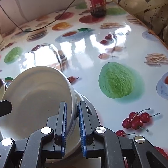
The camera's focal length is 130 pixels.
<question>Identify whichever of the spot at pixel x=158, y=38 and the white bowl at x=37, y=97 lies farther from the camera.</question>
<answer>spot at pixel x=158, y=38</answer>
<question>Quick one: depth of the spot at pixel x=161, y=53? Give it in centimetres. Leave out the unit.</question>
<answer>26</answer>
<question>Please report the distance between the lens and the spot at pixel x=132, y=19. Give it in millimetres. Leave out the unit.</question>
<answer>380</answer>
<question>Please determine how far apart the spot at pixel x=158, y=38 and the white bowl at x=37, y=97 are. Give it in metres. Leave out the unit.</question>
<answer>0.34</answer>
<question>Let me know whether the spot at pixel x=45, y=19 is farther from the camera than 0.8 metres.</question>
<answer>no</answer>
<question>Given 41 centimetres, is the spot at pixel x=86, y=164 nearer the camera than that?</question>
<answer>yes</answer>
